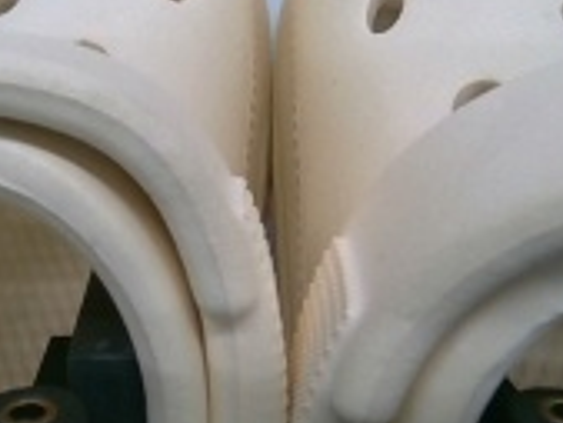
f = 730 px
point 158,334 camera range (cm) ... 7
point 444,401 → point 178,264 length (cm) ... 3
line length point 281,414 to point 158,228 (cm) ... 2
